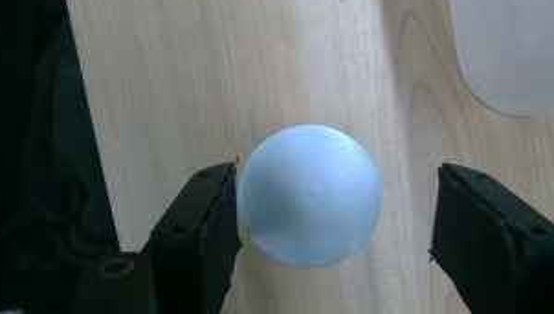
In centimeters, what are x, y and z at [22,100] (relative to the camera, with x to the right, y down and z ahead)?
(-14.8, -3.3, 24.2)

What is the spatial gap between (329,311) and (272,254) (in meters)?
0.070

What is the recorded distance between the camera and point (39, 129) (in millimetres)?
245

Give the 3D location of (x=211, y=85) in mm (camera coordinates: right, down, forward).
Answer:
(-26, -29, 164)

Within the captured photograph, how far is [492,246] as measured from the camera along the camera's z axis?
0.073 metres

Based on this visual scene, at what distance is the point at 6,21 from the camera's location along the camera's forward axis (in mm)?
236

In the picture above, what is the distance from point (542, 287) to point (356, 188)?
51mm

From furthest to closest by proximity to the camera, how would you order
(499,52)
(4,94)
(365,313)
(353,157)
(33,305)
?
1. (33,305)
2. (4,94)
3. (365,313)
4. (499,52)
5. (353,157)

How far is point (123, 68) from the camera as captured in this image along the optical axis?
6.52 inches

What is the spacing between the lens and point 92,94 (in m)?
0.166

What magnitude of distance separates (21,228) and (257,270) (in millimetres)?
186

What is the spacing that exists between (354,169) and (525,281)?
0.051 meters

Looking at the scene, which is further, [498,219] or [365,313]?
[365,313]

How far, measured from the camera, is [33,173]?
24.9 centimetres

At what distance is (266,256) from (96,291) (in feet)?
0.351

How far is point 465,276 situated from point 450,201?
17 millimetres

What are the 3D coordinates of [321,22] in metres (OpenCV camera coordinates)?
(0.018, -0.054, 0.162)

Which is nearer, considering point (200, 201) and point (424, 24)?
point (200, 201)

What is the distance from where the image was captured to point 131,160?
167mm

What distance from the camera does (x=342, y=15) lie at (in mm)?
162

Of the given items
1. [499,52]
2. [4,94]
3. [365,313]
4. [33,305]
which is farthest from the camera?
[33,305]

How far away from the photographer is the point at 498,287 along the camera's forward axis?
7.1cm
